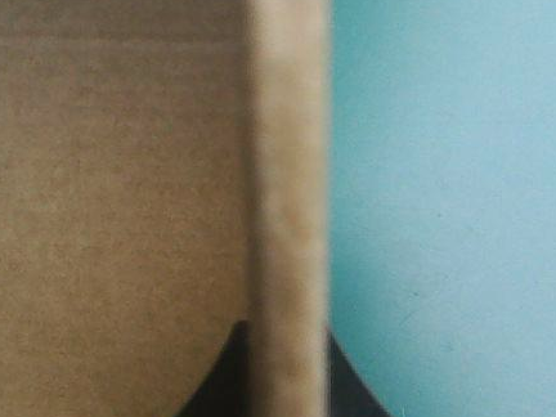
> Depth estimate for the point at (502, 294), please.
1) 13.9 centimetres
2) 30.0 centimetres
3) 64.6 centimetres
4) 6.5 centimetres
2
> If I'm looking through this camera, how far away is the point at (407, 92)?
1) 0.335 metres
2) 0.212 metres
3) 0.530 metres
1
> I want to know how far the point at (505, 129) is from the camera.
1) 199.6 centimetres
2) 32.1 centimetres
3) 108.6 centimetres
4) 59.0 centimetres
2
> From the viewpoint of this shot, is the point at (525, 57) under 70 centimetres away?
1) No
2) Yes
2
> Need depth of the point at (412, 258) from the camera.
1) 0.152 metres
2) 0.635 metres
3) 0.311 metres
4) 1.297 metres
3
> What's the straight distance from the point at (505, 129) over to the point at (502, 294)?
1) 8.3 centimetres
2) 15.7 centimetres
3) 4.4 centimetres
1
